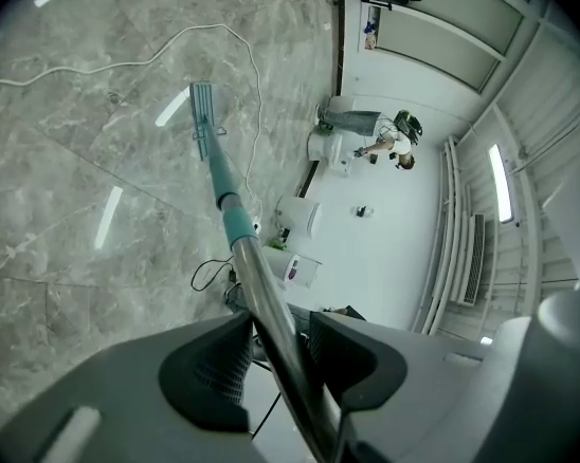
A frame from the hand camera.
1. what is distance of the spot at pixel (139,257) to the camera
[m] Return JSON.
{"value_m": 0.50}
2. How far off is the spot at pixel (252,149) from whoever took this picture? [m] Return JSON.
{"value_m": 1.02}
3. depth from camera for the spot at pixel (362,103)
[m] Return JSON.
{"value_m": 2.54}
